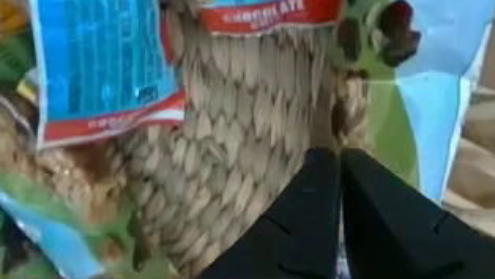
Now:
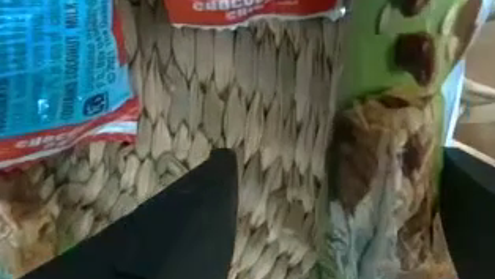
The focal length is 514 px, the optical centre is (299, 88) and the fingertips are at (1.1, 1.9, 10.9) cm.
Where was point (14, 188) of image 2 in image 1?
[89, 159]
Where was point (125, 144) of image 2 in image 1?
[175, 128]
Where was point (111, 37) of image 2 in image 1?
[158, 43]
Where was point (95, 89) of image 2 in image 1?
[146, 82]
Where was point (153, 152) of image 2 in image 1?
[197, 135]
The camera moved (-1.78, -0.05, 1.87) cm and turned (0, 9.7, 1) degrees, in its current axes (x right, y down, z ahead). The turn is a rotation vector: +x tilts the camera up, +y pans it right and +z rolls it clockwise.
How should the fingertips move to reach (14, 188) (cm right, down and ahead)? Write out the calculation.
Same point in image 1: (89, 159)
Lens distortion: small
With the camera's turn undone = (89, 159) rotated by (0, -9.7, -1) degrees = (-20, 170)
Shift in x = -20 − 14 = -34 px
Pixels from centre = -20 − 299 = -319 px
Depth = (focal length × move right − pixels from centre × move ahead) ÷ shift = (514 × (-1.78) − (-319) × 1.87) ÷ (-34) = (-914.92 − (-596.53)) ÷ (-34) = -318.39 ÷ (-34) = 9.4 cm
Right of the camera = (x − centre x) × depth ÷ focal length = (14 − 299) × 9.4 ÷ 514 = -5.2 cm
Down from the camera = (y − centre y) × depth ÷ focal length = (188 − 88) × 9.4 ÷ 514 = 1.8 cm
Offset = (right, down, depth) − fingertips = (-5.2, 1.8, 9.4) − (1.1, 1.9, 10.9) = (-6.3, -0.1, -1.5) cm
Is that point where the fingertips would close? no
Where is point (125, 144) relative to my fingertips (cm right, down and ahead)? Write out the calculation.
Same point in image 1: (175, 128)
Lens distortion: small
With the camera's turn undone = (175, 128) rotated by (0, -9.7, -1) degrees = (79, 133)
Shift in x = 79 − 125 = -46 px
Pixels from centre = 79 − 299 = -220 px
Depth = (focal length × move right − pixels from centre × move ahead) ÷ shift = (514 × (-1.78) − (-220) × 1.87) ÷ (-46) = (-914.92 − (-411.4)) ÷ (-46) = -503.52 ÷ (-46) = 10.9 cm
Right of the camera = (x − centre x) × depth ÷ focal length = (125 − 299) × 10.9 ÷ 514 = -3.7 cm
Down from the camera = (y − centre y) × depth ÷ focal length = (144 − 88) × 10.9 ÷ 514 = 1.2 cm
Offset = (right, down, depth) − fingertips = (-3.7, 1.2, 10.9) − (1.1, 1.9, 10.9) = (-4.8, -0.7, 0.0) cm
Is that point where the fingertips would close? maybe
